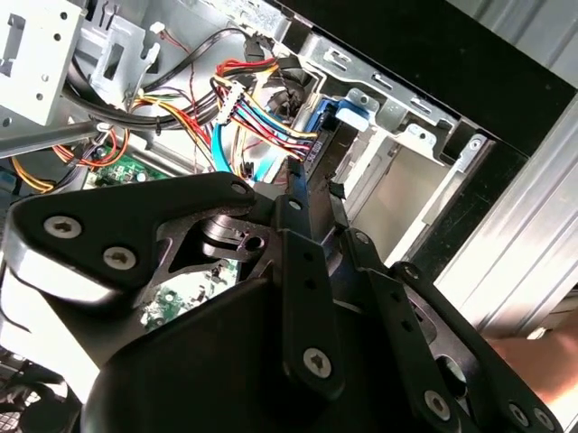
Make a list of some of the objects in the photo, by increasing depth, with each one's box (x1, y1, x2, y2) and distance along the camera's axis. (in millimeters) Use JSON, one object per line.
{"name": "multicolored wire bundle", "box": [211, 58, 317, 176], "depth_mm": 173}
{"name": "black cable", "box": [67, 57, 106, 105], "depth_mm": 212}
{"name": "black cable", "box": [264, 77, 305, 101], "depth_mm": 264}
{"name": "multicolored wire bundle", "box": [134, 95, 214, 169], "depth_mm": 266}
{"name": "black cable", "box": [62, 29, 298, 131], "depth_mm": 275}
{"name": "multicolored wire bundle", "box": [52, 129, 130, 169], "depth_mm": 292}
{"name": "black cable", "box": [144, 28, 248, 93], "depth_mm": 304}
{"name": "green circuit board", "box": [87, 156, 166, 188], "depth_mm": 335}
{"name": "green circuit board", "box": [141, 261, 238, 331], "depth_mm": 379}

